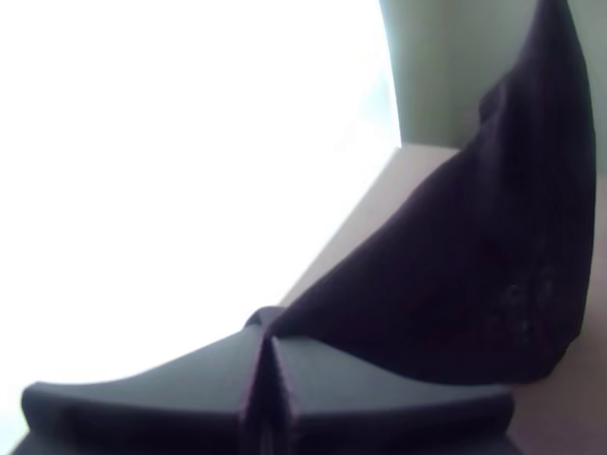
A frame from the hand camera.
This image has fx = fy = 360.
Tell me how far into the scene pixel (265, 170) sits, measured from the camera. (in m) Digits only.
0.656

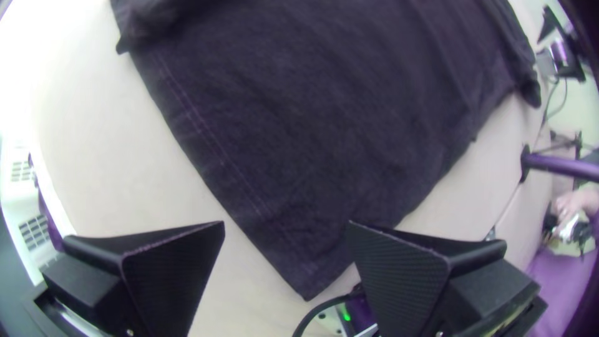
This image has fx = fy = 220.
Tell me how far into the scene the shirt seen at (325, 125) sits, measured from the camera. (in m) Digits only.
0.162

